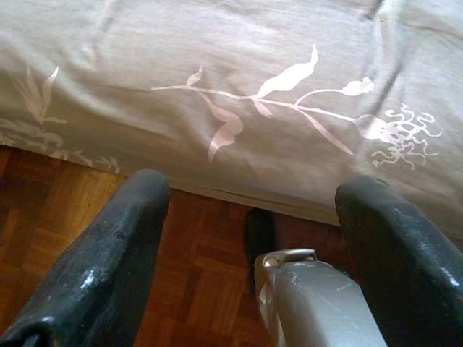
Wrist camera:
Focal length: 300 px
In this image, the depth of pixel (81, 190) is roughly 724 millimeters.
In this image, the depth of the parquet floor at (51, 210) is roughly 726 millimeters.
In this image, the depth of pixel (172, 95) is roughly 256 millimeters.
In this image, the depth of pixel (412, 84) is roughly 237 millimeters.
